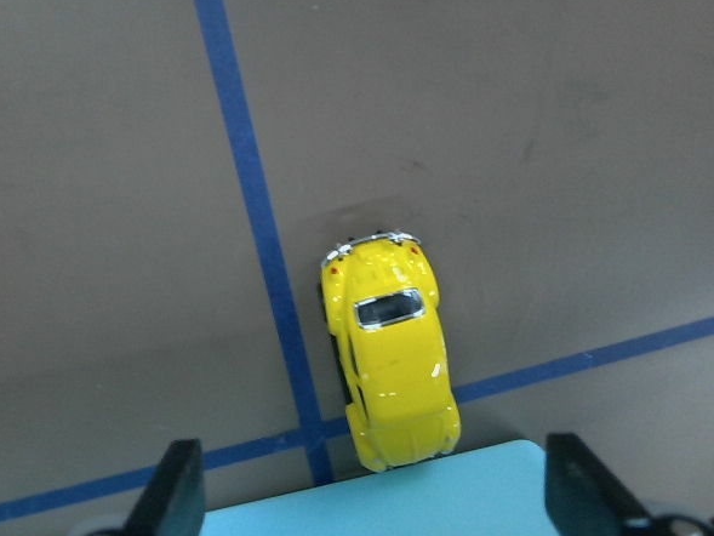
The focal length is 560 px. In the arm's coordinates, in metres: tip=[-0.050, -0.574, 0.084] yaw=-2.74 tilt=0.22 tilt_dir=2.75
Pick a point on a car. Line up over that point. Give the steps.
Car: at (378, 281)
Spot straight below the gripper: (329, 339)
Error right in the picture ≈ 0.018 m
Error up in the picture ≈ 0.027 m
Picture right, in the arm's axes = (cos(yaw), sin(yaw)) = (cos(-2.74), sin(-2.74)) = (-0.920, -0.391)
Picture up, in the arm's axes = (-sin(yaw), cos(yaw)) = (0.391, -0.920)
Move = error right * picture right + error up * picture up = 0.018 * (-0.920, -0.391) + 0.027 * (0.391, -0.920) = (-0.006, -0.032) m
Goal = tip + move = (-0.050, -0.574) + (-0.006, -0.032) = (-0.056, -0.606) m
Length of the move = sqrt((-0.006)^2 + (-0.032)^2) = 0.033 m
Lined up before moving (within 0.02 m)? 0.033 >= 0.02, so no
